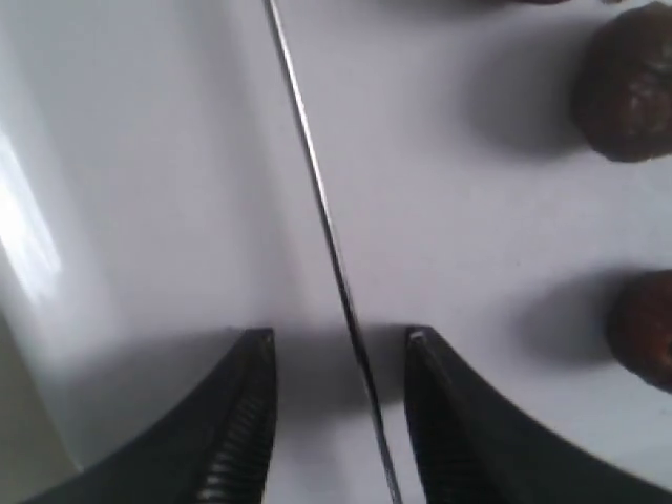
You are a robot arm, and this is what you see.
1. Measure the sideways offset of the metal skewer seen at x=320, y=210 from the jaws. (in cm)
0.5 cm left
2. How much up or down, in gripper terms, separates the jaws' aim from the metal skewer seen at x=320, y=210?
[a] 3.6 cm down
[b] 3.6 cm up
[b]
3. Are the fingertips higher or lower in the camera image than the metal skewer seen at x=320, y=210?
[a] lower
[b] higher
[a]
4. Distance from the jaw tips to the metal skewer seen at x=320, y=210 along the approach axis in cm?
0.7 cm
